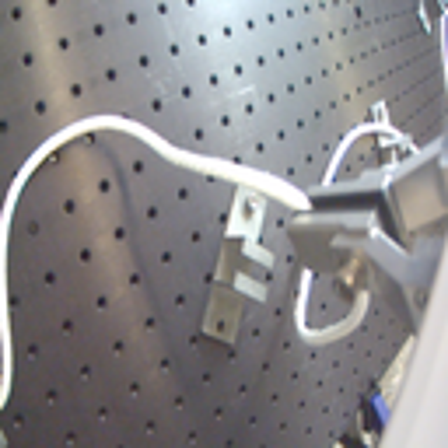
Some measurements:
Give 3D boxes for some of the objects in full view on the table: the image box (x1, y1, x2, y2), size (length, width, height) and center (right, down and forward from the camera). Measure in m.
- metal bracket: [203, 186, 273, 343], [0.086, 0.031, 0.029], [0.014, 0.023, 0.263] m

